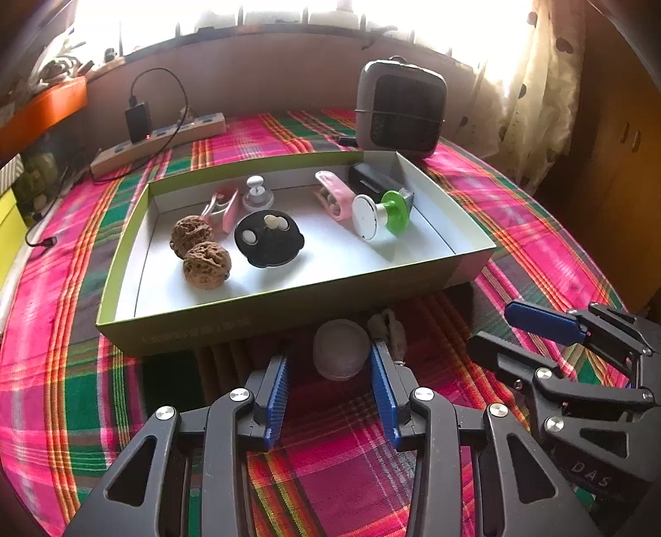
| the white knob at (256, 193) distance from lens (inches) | 7.2 |
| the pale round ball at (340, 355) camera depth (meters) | 0.115 |
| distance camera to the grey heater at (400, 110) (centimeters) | 25.0 |
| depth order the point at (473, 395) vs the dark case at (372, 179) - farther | dark case at (372, 179) |
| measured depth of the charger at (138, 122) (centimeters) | 26.5 |
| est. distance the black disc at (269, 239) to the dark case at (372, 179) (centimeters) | 10.6 |
